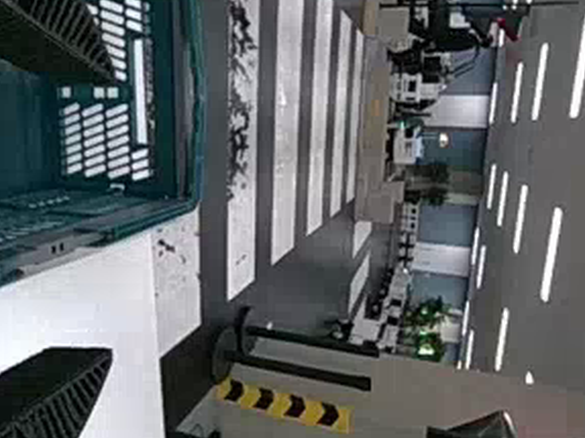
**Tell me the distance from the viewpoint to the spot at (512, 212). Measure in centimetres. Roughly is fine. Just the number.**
889

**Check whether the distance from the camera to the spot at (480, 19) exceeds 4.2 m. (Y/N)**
Y

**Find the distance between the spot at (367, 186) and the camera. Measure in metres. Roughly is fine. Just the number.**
6.87

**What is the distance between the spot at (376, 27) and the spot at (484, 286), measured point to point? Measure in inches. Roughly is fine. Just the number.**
304

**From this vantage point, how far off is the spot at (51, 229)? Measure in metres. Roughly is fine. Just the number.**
0.28

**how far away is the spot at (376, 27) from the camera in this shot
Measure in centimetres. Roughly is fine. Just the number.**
614

